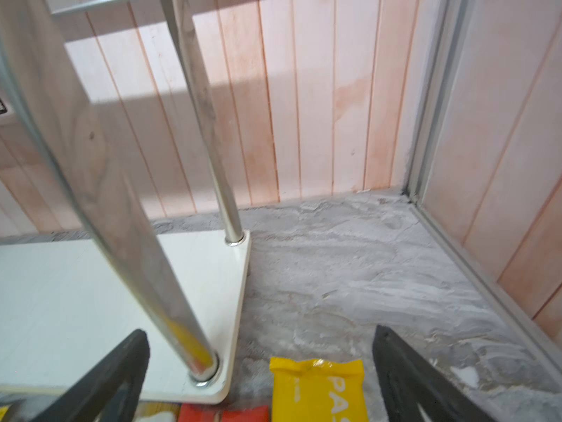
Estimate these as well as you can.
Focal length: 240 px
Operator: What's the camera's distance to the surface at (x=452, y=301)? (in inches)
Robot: 12.3 inches.
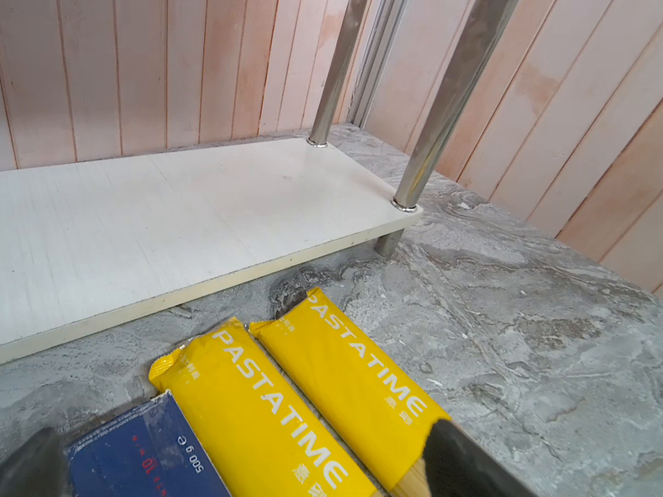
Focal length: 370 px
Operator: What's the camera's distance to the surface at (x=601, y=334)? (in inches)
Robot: 20.1 inches.
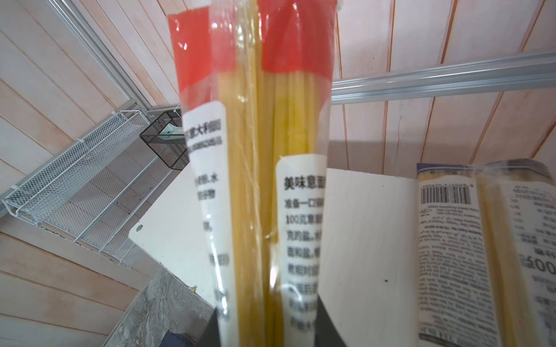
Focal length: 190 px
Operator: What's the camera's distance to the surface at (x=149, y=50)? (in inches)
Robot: 20.2 inches.
